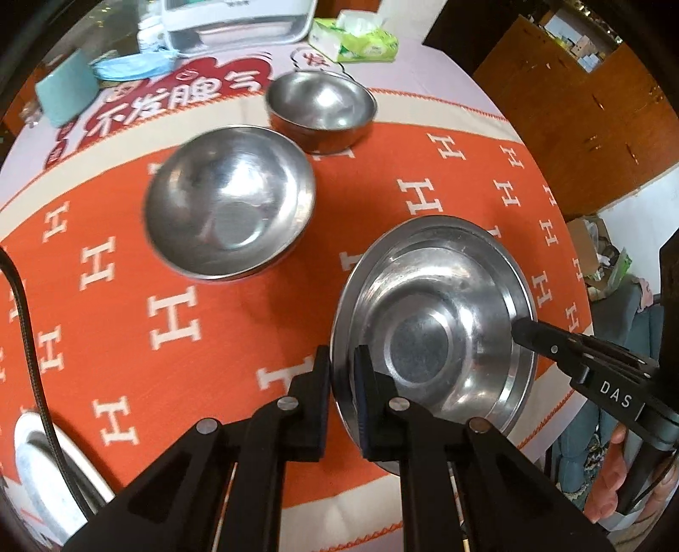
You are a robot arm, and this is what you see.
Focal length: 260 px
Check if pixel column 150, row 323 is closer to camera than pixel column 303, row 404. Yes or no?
no
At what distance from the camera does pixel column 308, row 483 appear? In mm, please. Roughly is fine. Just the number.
173
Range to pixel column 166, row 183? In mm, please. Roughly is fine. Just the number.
145
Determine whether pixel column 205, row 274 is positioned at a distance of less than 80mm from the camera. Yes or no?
no
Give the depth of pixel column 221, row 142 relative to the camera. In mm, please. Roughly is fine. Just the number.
157
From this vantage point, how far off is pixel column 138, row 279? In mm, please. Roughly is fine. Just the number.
180
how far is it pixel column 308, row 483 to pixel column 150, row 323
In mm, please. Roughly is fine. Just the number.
188
